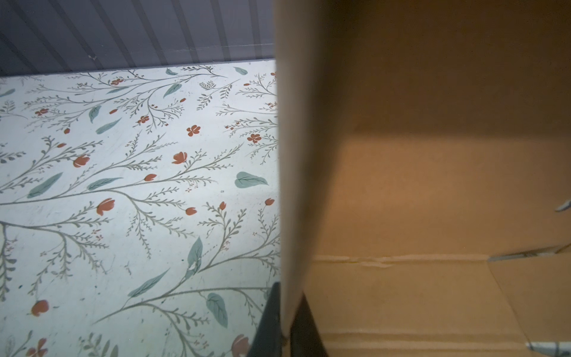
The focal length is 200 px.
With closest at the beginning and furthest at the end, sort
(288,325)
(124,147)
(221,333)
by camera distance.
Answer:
1. (288,325)
2. (221,333)
3. (124,147)

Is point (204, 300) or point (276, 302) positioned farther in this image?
point (204, 300)

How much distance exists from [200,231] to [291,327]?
120mm

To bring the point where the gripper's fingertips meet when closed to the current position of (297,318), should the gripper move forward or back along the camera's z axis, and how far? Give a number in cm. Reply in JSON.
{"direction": "back", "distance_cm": 2.3}

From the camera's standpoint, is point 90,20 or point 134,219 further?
point 90,20

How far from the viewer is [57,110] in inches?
10.29

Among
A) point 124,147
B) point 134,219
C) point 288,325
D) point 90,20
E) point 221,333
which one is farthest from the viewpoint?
point 90,20

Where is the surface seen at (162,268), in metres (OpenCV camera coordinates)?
(-0.093, 0.064, 0.151)

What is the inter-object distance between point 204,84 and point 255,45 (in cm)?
12.5

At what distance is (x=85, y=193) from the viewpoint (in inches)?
7.49

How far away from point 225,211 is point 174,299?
6.8 centimetres

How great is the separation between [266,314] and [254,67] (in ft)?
1.029

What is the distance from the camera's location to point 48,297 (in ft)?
0.467

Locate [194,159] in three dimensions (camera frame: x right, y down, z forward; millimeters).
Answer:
(-95, -18, 210)

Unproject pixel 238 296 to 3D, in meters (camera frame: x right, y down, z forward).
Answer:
(-0.033, 0.077, 0.140)

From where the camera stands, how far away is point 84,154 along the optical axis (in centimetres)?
21.8

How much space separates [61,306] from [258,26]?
0.381m

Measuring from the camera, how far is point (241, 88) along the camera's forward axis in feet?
0.911

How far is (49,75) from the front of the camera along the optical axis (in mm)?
309

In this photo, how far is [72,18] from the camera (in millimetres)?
301

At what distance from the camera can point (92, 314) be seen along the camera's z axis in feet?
0.446

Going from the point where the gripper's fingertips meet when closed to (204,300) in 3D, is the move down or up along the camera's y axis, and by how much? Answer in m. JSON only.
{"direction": "down", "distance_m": 0.029}

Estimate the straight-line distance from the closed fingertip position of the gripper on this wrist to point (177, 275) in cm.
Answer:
9.8

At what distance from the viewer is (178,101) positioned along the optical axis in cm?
26.5

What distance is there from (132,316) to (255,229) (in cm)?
9.7

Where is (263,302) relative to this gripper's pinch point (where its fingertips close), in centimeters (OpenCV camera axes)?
(-1.5, 2.9, 4.2)
